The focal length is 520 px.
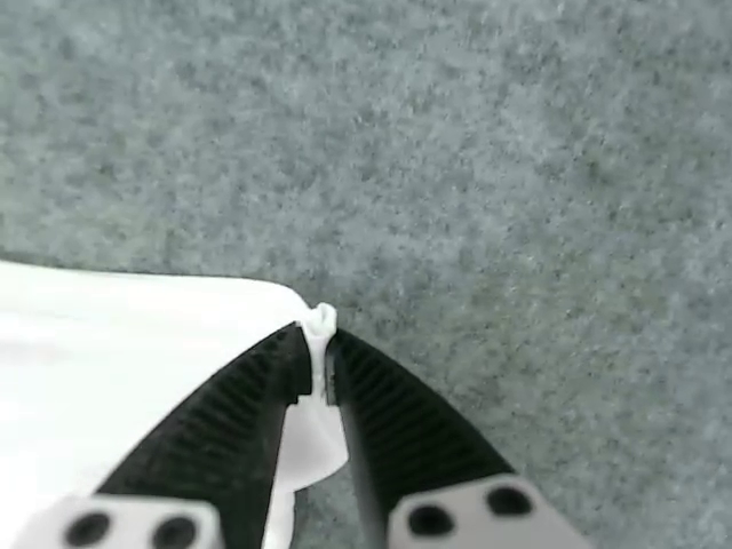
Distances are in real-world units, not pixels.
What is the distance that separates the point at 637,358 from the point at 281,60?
0.125 meters

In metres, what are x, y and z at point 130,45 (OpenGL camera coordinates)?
(-0.051, 0.050, -0.116)

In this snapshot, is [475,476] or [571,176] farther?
[571,176]

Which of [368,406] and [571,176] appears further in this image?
[571,176]

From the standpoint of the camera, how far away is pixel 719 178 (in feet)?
0.458

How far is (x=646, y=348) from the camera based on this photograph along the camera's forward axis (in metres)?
0.148

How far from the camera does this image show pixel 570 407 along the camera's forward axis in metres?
0.148

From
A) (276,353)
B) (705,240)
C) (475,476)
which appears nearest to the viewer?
(475,476)

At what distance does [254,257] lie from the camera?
0.425 feet

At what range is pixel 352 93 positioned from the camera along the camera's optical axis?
124 mm

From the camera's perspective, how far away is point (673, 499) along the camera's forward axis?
0.520ft

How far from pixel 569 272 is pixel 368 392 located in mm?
68

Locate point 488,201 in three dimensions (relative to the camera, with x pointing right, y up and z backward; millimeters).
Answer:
(34, 17, -134)

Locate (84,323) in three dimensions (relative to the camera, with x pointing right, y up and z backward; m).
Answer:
(-0.064, -0.013, -0.122)

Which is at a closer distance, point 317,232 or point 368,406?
point 368,406

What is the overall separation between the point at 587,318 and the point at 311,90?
0.095m

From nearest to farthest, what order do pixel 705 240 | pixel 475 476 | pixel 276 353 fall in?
pixel 475 476, pixel 276 353, pixel 705 240

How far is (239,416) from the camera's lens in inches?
3.86

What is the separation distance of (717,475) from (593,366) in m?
0.058

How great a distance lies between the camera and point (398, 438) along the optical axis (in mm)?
94

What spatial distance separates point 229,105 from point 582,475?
141mm

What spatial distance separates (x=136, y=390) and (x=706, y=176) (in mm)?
157

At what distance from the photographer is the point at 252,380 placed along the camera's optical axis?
109 mm
